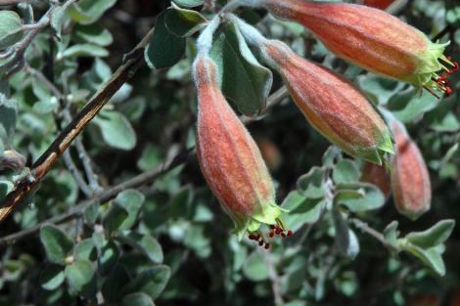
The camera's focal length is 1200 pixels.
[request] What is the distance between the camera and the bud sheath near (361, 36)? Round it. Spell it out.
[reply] Seven inches.
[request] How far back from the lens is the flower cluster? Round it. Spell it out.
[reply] Seven inches.
